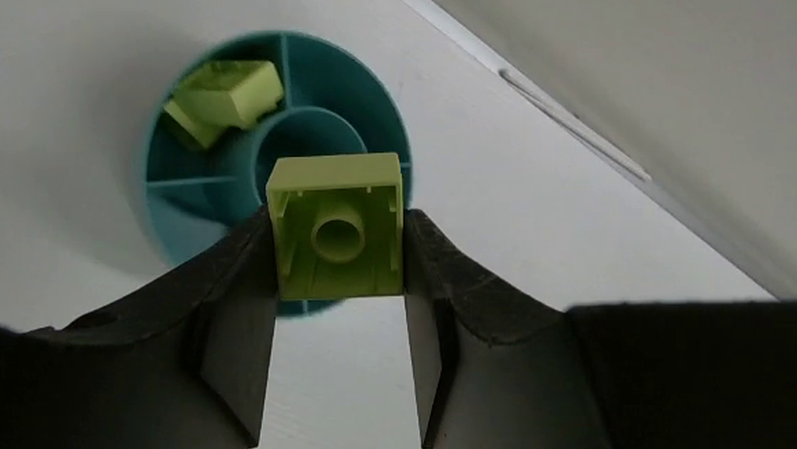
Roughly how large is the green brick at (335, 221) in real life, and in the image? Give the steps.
Actual size ≈ 3.6 cm
Edges: (332, 155), (340, 297)
Size in the image = √((340 - 332)² + (297 - 155)²) = 142 px
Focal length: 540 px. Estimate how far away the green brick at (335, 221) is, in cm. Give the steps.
Distance from the camera = focal length · actual size / size in the image = 540 · 3.6 / 142 = 13.7 cm
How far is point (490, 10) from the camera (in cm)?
45.9
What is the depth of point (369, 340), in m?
0.402
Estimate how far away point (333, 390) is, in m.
0.385
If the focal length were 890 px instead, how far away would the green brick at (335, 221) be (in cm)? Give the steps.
Distance from the camera = focal length · actual size / size in the image = 890 · 3.6 / 142 = 22.6 cm
